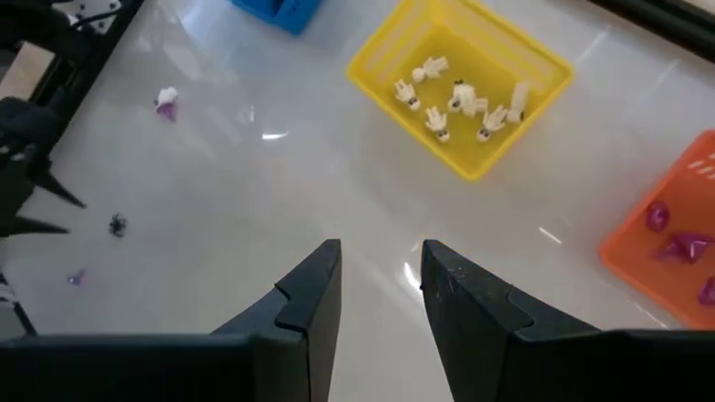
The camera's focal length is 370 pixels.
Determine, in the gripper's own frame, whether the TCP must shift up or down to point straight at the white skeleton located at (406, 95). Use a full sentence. To aim directly at the white skeleton located at (406, 95), the end effector must shift, in its own frame, up.
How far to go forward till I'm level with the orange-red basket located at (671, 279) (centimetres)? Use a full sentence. Looking down the gripper's axis, the fingertips are behind the orange-red basket located at (671, 279) by 14.1 cm.
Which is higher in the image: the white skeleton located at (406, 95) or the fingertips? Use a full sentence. The white skeleton located at (406, 95) is higher in the image.
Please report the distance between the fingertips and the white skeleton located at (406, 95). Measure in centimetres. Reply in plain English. Straight-line range from the fingertips to the white skeleton located at (406, 95): 26.8 cm.
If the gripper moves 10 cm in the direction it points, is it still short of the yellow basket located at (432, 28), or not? yes
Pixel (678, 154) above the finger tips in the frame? Yes.
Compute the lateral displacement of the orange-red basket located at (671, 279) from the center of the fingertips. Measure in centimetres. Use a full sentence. The sideways correction needed to align the end effector with the orange-red basket located at (671, 279) is 23.1 cm to the right.
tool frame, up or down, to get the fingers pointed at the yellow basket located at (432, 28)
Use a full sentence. In the tool frame, pointing straight at the yellow basket located at (432, 28) requires the gripper to move up.
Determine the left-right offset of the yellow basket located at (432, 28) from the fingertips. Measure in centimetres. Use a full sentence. In the left-right direction, the yellow basket located at (432, 28) is displaced from the claw by 6.3 cm to the right.
